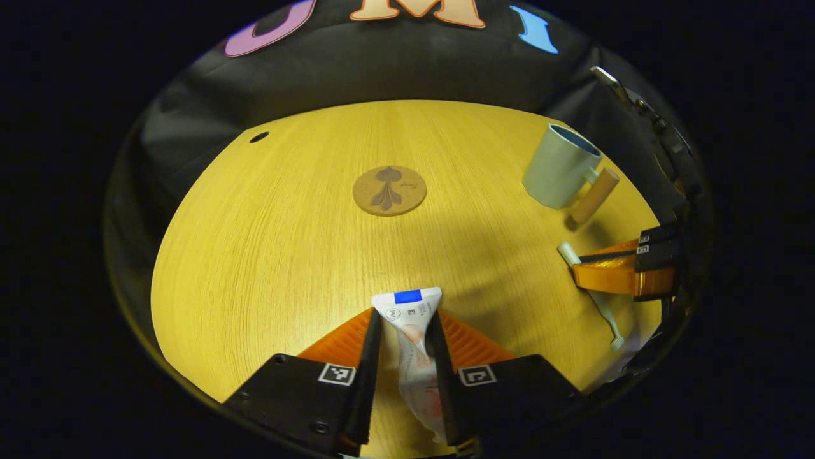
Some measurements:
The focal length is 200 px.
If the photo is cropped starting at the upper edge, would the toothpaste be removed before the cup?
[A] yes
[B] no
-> B
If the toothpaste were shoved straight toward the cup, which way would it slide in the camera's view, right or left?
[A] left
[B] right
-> B
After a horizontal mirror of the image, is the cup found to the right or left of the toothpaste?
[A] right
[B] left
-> B
